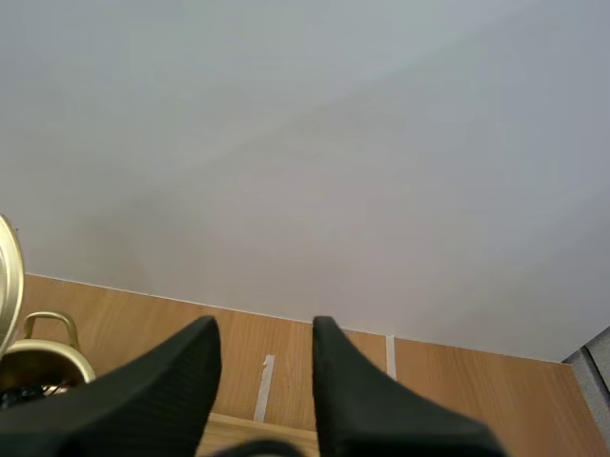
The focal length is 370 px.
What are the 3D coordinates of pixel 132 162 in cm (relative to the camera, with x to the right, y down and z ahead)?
(-17.4, -7.0, 36.7)

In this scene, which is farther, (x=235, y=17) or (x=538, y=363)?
(x=538, y=363)

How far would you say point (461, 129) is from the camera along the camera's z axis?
306 millimetres

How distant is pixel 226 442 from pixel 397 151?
1.162ft

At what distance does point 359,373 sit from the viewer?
3.10 inches

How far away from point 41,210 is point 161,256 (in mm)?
145

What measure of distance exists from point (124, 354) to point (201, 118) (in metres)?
0.323

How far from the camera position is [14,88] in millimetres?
324

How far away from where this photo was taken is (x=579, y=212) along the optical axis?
35.1cm

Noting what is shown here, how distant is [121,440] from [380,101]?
0.943ft

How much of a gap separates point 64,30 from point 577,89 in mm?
394

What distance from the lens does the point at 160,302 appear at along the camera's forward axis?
1.723ft

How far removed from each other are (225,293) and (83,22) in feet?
1.114

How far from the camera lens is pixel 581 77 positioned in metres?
0.268

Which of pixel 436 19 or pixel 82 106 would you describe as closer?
pixel 436 19

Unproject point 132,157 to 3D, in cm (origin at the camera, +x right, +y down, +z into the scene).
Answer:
(-17.3, -7.4, 36.3)

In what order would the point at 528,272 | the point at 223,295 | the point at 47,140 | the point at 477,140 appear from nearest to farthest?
1. the point at 477,140
2. the point at 47,140
3. the point at 528,272
4. the point at 223,295

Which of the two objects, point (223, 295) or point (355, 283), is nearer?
point (355, 283)

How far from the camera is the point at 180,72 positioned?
0.977 ft

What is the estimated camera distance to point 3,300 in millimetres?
240

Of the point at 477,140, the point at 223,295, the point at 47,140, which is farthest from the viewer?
the point at 223,295

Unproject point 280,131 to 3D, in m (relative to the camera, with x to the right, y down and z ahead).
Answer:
(-0.024, -0.089, 0.326)

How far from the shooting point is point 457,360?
519 millimetres
